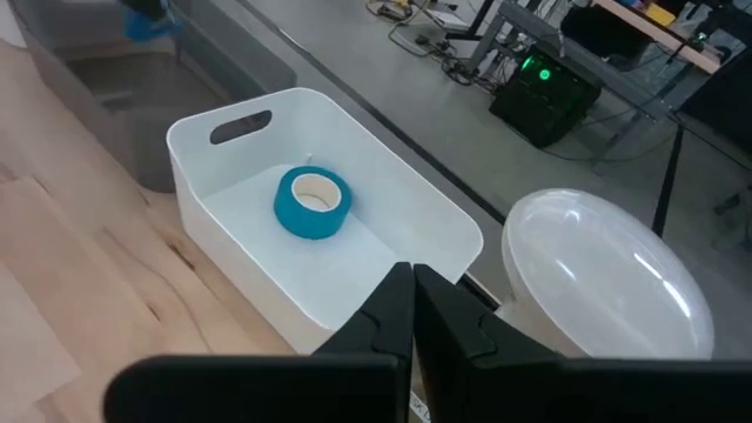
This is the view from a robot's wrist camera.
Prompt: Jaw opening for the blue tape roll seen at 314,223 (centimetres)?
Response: Approximately 5.9 centimetres.

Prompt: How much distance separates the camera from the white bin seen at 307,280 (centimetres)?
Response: 29.5 centimetres, roughly.

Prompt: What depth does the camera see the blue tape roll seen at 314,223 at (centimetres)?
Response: It's about 30.8 centimetres away.

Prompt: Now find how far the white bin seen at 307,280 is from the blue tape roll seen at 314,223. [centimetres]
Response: I get 4.5 centimetres.

